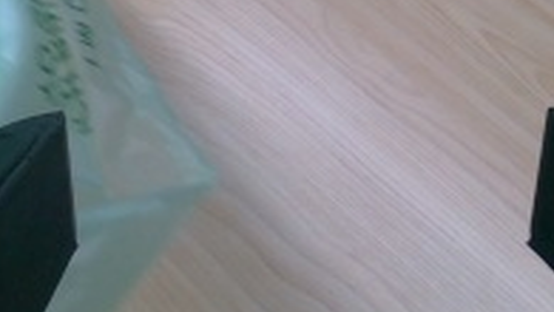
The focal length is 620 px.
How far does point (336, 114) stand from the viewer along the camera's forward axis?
32.6 centimetres

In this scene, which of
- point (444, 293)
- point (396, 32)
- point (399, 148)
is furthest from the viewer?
point (396, 32)

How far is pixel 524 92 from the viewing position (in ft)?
1.118

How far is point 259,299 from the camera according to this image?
0.280 metres

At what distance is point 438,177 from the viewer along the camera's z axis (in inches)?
12.35

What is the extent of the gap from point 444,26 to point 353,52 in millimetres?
58

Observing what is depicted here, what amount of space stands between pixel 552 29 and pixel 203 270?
24.5 cm

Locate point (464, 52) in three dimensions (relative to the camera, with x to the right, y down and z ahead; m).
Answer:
(0.106, -0.059, 0.351)

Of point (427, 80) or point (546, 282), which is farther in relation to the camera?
point (427, 80)

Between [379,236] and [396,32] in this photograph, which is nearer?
[379,236]

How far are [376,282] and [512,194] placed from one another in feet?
0.278

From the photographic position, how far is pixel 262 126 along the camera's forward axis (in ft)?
1.048

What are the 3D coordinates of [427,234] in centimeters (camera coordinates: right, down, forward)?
(7.1, 3.6, 30.0)

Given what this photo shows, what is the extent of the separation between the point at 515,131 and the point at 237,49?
6.08 inches

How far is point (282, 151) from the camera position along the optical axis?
314 mm

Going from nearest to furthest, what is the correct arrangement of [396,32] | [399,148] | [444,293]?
[444,293] → [399,148] → [396,32]

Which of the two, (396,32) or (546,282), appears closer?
(546,282)

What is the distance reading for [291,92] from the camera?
12.98 inches

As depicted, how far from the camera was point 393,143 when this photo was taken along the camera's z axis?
32.1 cm

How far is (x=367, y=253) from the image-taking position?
293 millimetres

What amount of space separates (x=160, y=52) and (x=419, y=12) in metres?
0.153

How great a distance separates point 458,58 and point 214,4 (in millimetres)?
143

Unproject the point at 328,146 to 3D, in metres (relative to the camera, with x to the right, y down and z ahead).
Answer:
(0.026, -0.006, 0.317)
